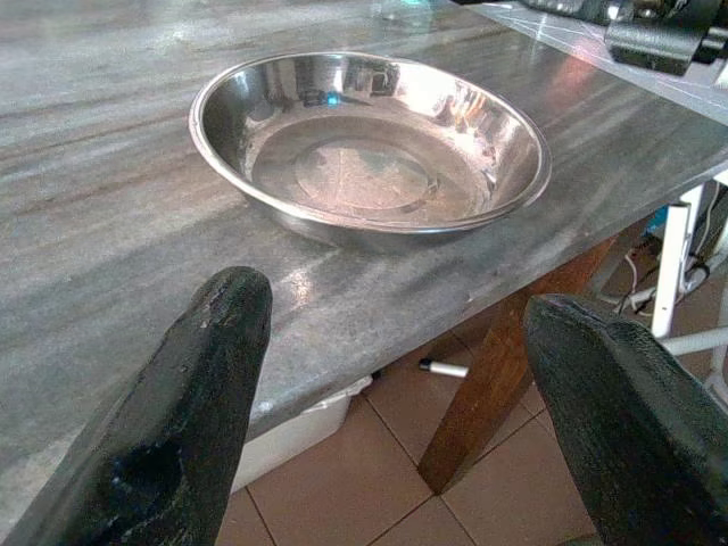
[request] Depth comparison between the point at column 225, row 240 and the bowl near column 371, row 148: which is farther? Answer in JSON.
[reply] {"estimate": "bowl near column 371, row 148"}
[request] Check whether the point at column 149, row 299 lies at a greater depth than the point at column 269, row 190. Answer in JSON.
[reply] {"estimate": false}
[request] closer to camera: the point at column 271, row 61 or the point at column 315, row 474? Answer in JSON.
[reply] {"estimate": "point at column 271, row 61"}
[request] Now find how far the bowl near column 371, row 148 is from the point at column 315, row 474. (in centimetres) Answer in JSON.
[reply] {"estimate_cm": 74.2}
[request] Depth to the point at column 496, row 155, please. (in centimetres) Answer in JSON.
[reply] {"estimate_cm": 25.3}
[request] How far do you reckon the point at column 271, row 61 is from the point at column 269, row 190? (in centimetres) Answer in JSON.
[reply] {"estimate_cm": 8.1}
